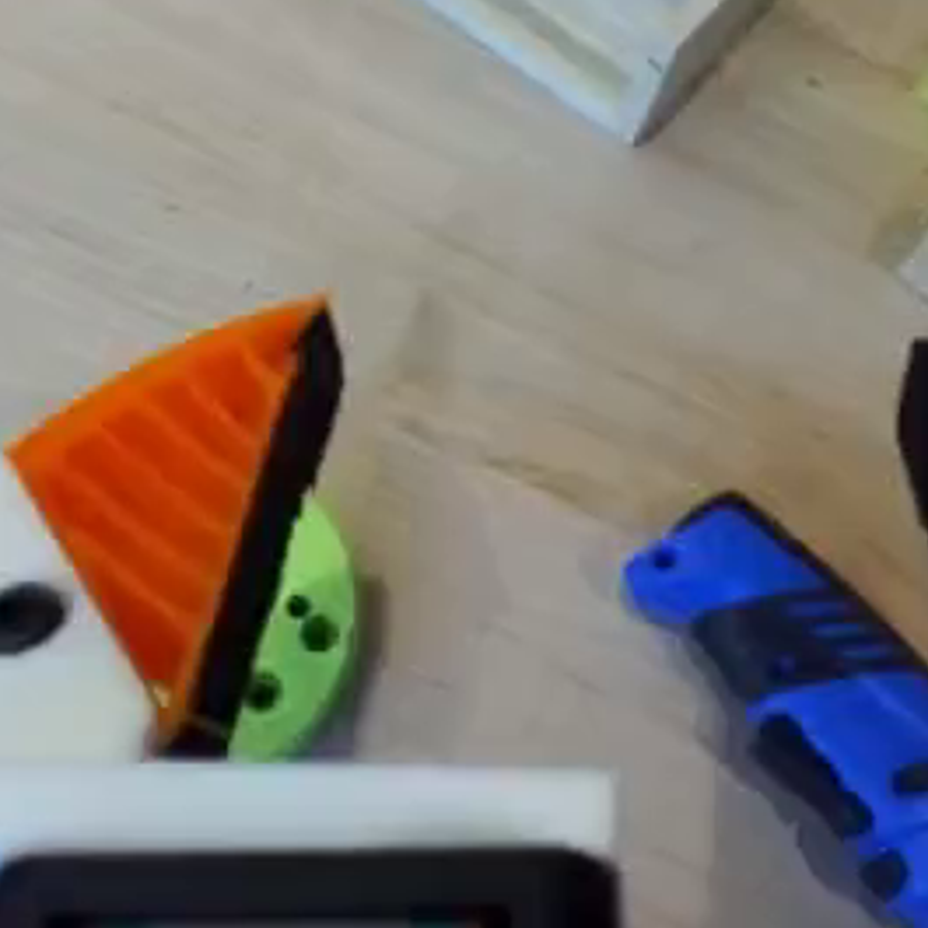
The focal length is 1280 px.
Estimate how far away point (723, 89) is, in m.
0.465
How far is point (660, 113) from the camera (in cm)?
44.0
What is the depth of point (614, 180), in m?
0.434
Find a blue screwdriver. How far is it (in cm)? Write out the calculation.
Position in the image: (824, 702)
Opposite edges: (772, 783), (918, 662)
Size in pixels = sqrt((918 - 772)**2 + (783 - 662)**2) = 190 px
Actual size ~ 4.9 cm
Depth = focal length * actual size / size in pixels = 1280 * 4.9 / 190 = 33.0 cm
